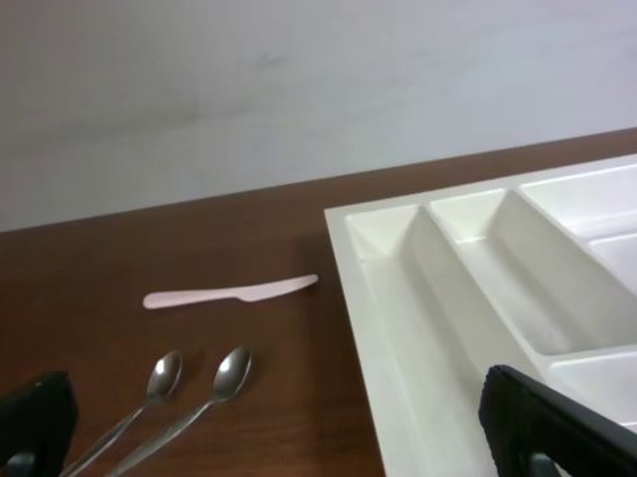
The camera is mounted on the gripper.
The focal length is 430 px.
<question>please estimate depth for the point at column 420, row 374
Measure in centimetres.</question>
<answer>30.8</answer>
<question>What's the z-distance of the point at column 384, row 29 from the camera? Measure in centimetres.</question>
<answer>53.9</answer>
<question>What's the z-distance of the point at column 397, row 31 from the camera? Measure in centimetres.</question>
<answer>54.1</answer>
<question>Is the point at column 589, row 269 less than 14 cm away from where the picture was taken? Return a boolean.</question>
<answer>False</answer>
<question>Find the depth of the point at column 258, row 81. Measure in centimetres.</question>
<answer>56.0</answer>
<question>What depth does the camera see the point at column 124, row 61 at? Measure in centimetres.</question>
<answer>54.0</answer>
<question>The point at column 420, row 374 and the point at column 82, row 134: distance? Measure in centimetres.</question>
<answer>54.4</answer>
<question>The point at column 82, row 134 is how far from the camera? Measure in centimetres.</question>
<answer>58.0</answer>
